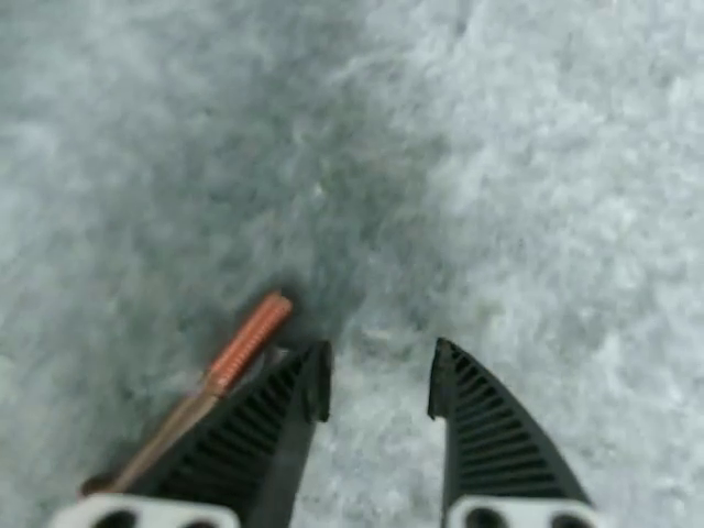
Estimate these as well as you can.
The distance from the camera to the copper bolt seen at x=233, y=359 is 5.3 inches.
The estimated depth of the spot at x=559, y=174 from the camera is 5.6 inches.
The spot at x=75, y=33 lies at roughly 5.7 inches from the camera.
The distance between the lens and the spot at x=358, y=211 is 5.6 inches.
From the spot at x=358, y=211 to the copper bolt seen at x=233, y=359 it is 2.1 inches.
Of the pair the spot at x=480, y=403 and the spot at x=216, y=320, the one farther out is the spot at x=216, y=320.
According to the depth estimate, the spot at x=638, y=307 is 5.5 inches from the camera.
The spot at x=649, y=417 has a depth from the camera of 5.4 inches.
